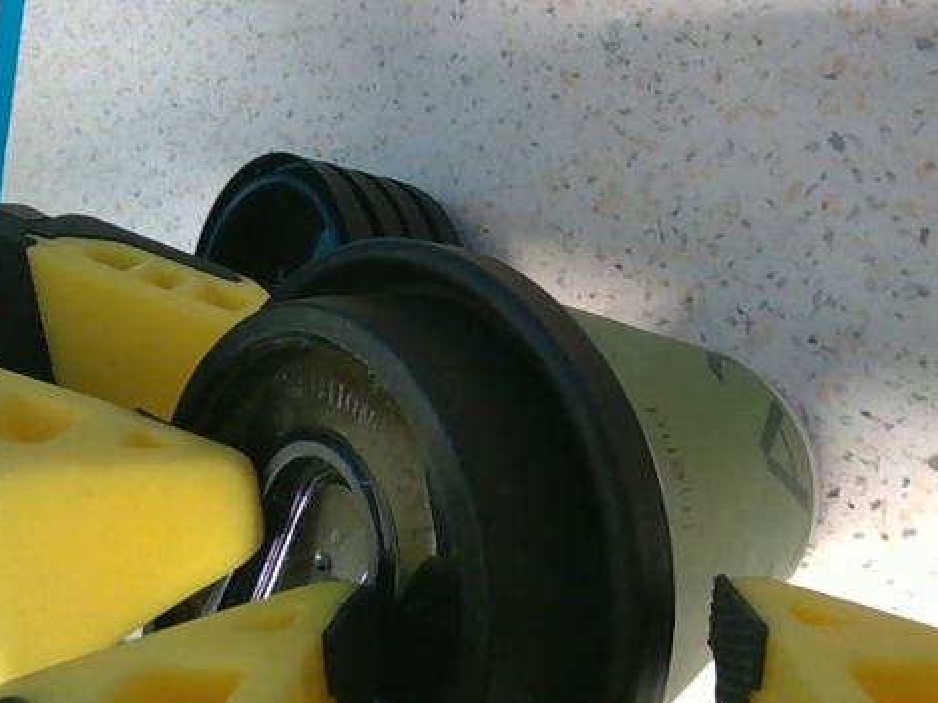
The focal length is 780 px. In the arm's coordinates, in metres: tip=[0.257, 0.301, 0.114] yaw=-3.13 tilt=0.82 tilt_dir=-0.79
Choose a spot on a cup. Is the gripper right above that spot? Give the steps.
Cup: at (727, 437)
Going straight down, the gripper lands at: (542, 616)
Error right in the picture: about 0.002 m
Error up in the picture: about 0.019 m
Picture right, in the arm's axes = (cos(yaw), sin(yaw)) = (cos(-3.13), sin(-3.13)) = (-1.000, -0.012)
Picture up, in the arm's axes = (-sin(yaw), cos(yaw)) = (0.012, -1.000)
Move = error right * picture right + error up * picture up = 0.002 * (-1.000, -0.012) + 0.019 * (0.012, -1.000) = (-0.002, -0.019) m
Goal = tip + move = (0.257, 0.301) + (-0.002, -0.019) = (0.255, 0.282) m
Length of the move = sqrt((-0.002)^2 + (-0.019)^2) = 0.019 m
Lined up (within 0.02 m)? 0.019 < 0.02, so yes
